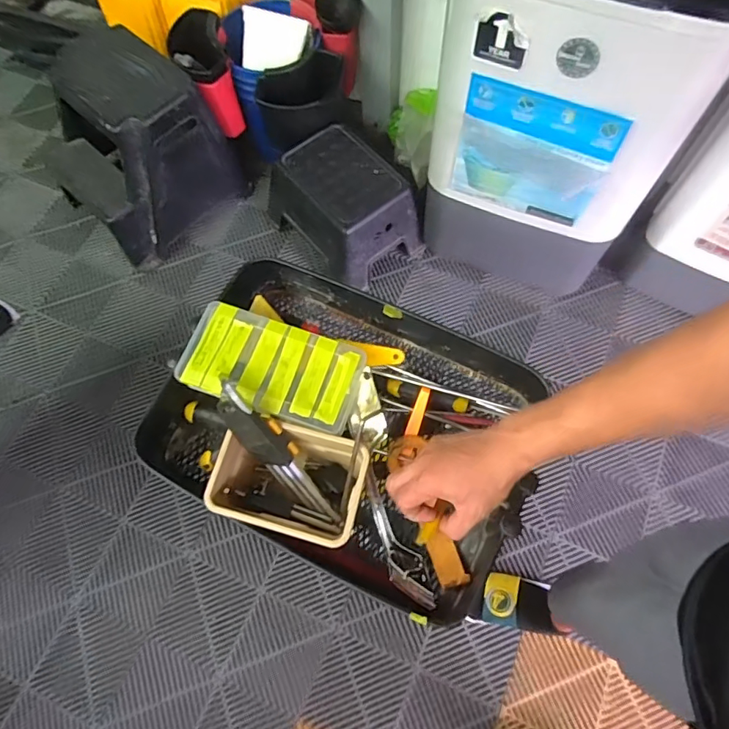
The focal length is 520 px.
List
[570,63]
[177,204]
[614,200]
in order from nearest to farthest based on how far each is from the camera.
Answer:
[570,63] < [614,200] < [177,204]

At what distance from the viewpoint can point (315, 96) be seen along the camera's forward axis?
4.506 ft

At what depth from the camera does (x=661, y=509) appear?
1.254 m

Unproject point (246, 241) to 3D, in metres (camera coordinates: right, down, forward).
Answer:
(-0.360, -0.374, 1.569)

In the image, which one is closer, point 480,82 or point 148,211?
point 480,82

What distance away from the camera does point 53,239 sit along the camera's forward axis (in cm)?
157.7

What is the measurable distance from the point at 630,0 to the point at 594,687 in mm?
1292

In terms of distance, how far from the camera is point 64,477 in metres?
1.314

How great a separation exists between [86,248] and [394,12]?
3.694 feet

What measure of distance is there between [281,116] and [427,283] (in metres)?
0.600

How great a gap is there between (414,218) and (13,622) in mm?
1393

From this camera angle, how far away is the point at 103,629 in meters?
1.175

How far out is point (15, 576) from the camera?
122.8cm

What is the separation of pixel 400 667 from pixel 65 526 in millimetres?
872

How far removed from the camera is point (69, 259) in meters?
1.550

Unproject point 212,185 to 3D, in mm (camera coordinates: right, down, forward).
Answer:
(-446, -523, 1511)

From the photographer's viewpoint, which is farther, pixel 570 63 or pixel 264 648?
pixel 264 648

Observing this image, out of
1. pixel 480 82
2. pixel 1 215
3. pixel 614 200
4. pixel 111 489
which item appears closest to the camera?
pixel 480 82

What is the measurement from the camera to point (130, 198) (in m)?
1.391

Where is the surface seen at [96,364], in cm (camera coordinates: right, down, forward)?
(-75.0, 0.1, 144.4)

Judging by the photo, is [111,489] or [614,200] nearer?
[614,200]

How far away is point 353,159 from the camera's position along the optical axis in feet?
4.487

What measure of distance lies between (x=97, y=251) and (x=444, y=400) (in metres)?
1.342
